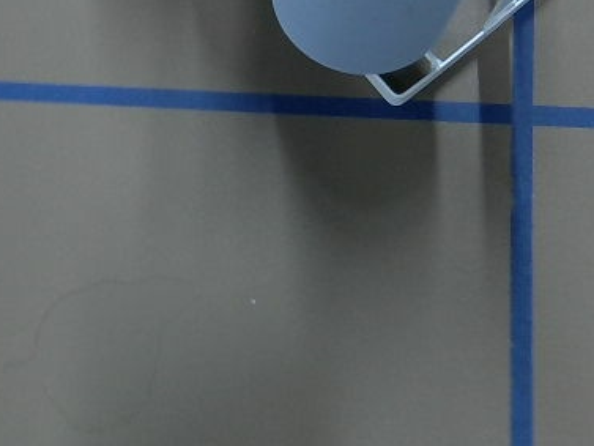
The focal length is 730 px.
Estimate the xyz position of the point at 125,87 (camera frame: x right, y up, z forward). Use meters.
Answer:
(-0.088, 0.070, 0.366)

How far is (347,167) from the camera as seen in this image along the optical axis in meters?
0.359

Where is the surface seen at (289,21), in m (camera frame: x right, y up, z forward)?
(-0.003, 0.083, 0.296)

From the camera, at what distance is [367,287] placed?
35.3 cm

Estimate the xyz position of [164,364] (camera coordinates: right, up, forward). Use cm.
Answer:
(-6.4, -6.8, 35.1)

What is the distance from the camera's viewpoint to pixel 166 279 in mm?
355

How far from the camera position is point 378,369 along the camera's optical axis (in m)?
0.349

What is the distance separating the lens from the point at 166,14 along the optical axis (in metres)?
0.369

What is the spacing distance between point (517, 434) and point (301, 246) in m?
0.129

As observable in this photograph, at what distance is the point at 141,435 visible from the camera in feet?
1.142

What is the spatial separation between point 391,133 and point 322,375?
0.399 feet

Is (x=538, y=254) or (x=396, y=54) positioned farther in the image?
(x=538, y=254)

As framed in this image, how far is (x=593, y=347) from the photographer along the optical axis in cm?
34.8

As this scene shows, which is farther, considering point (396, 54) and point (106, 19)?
point (106, 19)

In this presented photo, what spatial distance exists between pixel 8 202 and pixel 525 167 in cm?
25.6

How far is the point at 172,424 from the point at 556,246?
20.0 centimetres

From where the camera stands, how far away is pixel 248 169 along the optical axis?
1.180 feet

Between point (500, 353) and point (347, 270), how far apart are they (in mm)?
80

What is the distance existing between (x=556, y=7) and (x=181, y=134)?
198mm

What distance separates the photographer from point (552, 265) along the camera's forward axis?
1.154 ft
